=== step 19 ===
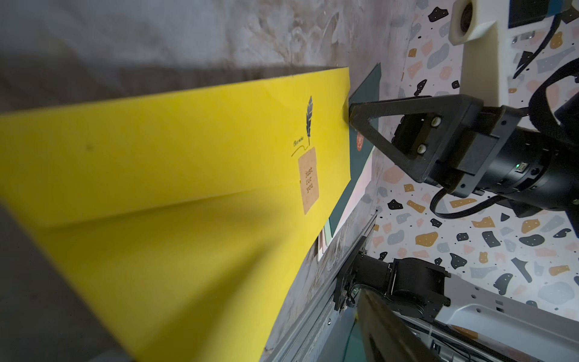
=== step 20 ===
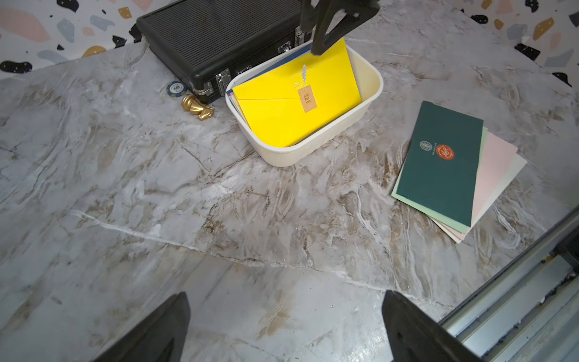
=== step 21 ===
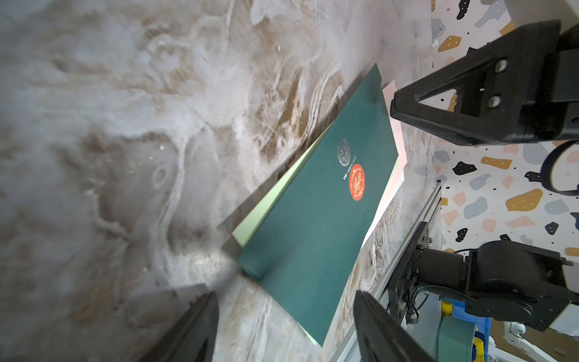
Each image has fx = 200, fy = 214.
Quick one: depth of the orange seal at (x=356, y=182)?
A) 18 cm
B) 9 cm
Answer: A) 18 cm
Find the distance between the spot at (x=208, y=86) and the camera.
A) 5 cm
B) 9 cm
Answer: B) 9 cm
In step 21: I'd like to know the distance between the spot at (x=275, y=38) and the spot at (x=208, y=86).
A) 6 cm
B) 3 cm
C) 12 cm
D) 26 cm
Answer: A) 6 cm
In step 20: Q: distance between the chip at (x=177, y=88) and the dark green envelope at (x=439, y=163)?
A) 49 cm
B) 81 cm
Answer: A) 49 cm
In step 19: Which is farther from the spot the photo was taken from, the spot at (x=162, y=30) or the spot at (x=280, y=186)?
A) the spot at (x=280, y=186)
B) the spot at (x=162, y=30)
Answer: A) the spot at (x=280, y=186)
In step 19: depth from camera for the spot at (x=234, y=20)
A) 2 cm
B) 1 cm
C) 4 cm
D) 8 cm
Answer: D) 8 cm
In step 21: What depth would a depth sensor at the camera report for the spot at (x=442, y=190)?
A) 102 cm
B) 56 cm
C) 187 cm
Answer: B) 56 cm
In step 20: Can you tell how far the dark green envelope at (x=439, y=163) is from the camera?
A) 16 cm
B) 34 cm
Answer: B) 34 cm
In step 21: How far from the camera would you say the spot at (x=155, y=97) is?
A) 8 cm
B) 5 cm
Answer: A) 8 cm
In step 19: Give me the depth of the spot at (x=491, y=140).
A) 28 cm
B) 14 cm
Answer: B) 14 cm
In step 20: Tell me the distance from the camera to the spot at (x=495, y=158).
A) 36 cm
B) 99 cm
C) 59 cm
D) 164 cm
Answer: A) 36 cm
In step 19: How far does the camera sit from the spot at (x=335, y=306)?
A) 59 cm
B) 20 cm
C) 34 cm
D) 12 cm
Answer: C) 34 cm
